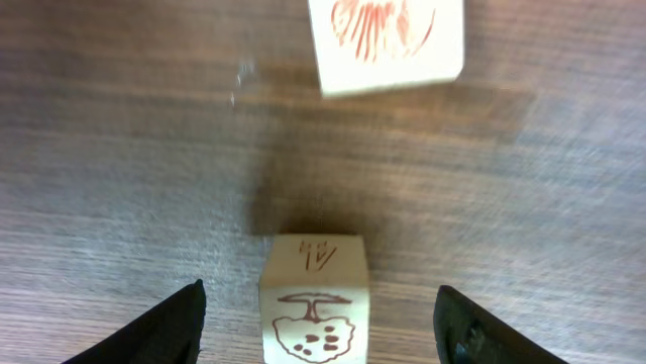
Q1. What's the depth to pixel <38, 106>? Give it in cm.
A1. It's about 10.7cm away.

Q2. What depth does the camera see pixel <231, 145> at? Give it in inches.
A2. Roughly 4.2in from the viewpoint.

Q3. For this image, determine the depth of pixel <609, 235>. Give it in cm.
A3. Depth: 11.1cm.

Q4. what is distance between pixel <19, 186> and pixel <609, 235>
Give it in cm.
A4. Approximately 20.7cm.

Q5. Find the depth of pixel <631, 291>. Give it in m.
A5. That's 0.117m.

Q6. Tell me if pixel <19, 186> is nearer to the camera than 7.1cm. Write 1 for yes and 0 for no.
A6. 0

